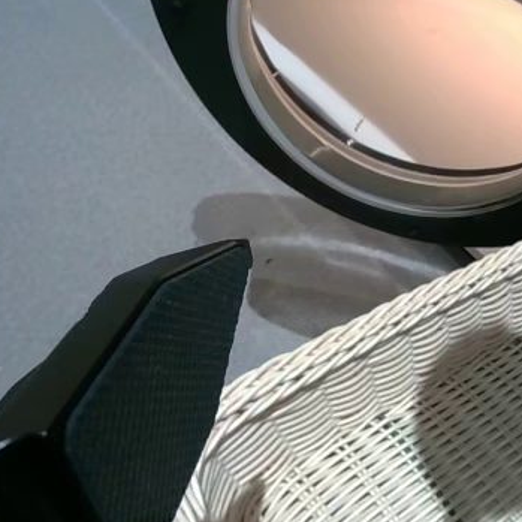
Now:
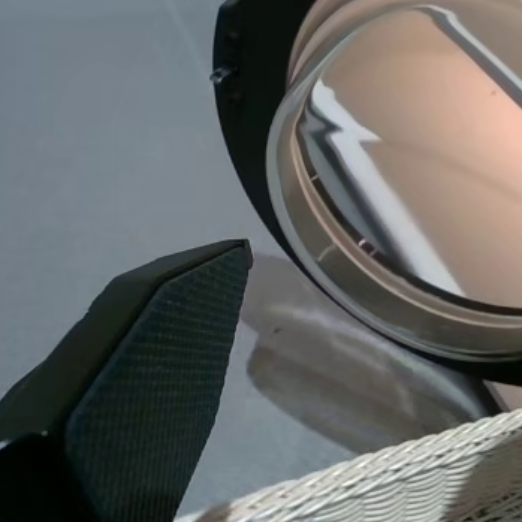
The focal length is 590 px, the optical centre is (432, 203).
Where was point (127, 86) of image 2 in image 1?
[45, 56]
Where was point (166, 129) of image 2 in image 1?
[100, 92]
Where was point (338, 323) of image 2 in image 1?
[327, 242]
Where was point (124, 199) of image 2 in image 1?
[77, 169]
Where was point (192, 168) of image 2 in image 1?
[138, 125]
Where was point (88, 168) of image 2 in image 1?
[30, 146]
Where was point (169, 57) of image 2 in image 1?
[82, 19]
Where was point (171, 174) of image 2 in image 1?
[118, 135]
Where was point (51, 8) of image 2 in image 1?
out of view
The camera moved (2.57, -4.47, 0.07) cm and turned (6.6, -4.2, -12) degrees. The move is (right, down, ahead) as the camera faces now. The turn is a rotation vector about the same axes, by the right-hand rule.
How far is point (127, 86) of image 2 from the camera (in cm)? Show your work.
Match in image 1: (45, 56)
Lens distortion: too large to triangulate
Depth by eye ≈ 109.2 cm
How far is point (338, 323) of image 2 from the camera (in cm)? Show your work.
Match in image 1: (327, 242)
Lens distortion: small
Without the rotation = (327, 242) rotated by (-6.6, 4.2, 12) degrees = (357, 291)
Shift in y = 291 - 323 = -32 px
Pixels from centre = 291 - 203 = 88 px
Depth = (focal length · move down - pixels from centre · move ahead) / shift = (590 · (-4.47) - 88 · 0.07) / (-32) = (-2637.3 - 6.16) / (-32) = -2643.46 / (-32) = 82.6 cm
